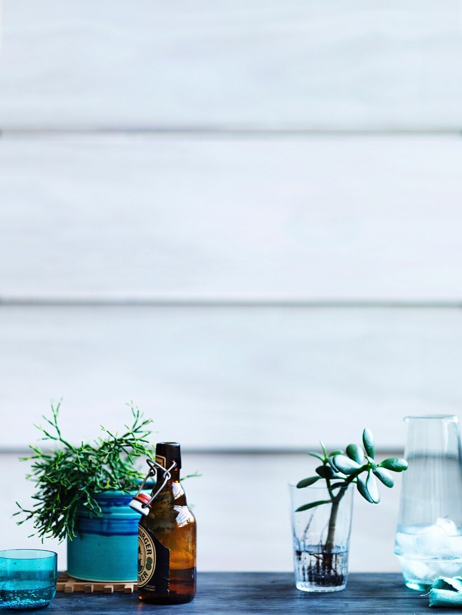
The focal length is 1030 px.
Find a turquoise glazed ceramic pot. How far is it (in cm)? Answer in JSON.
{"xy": [106, 542], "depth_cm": 130.8}
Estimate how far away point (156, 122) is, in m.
1.529
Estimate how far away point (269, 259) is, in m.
1.514
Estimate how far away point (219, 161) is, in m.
1.525
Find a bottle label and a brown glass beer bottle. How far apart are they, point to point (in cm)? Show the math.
Bottle label: at (153, 563), depth ~ 125.7 cm
Brown glass beer bottle: at (167, 538), depth ~ 126.7 cm
Difference in the image plane ~ 3.3 cm
Depth difference = 126.7 - 125.7 = 1.0 cm
Distance = sqrt(difference in the image plane**2 + depth difference**2) = sqrt(3.3**2 + 1.0**2) = 3.4 cm
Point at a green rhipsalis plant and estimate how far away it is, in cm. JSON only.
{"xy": [82, 473], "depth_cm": 133.7}
